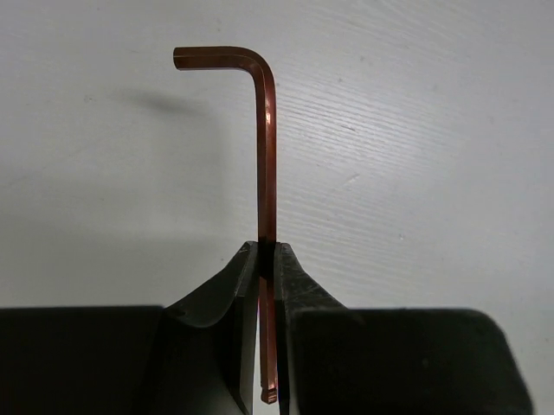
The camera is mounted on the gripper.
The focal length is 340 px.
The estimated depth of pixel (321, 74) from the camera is 20.2 centimeters.
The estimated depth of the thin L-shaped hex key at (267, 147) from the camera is 13.5 centimeters.
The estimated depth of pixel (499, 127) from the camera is 23.1 centimeters.
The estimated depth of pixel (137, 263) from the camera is 19.5 centimeters.
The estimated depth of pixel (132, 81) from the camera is 18.2 centimeters.
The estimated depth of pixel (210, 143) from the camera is 19.4 centimeters.
